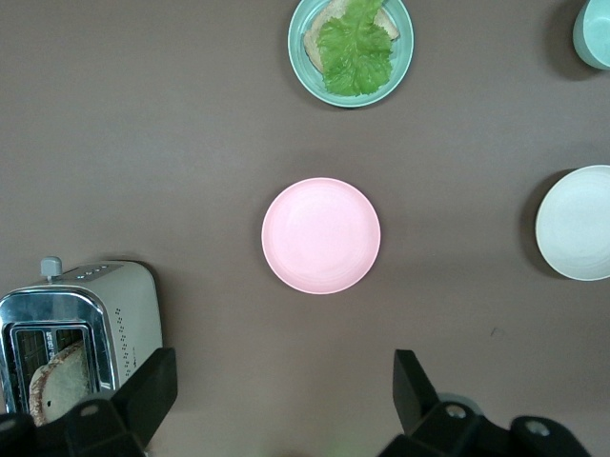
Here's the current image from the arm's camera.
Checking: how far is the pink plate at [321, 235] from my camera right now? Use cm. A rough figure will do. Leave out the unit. 64
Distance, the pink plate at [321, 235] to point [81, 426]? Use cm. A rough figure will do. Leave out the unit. 55
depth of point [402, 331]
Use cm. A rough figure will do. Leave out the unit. 67
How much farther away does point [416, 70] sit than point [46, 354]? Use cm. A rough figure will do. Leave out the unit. 9
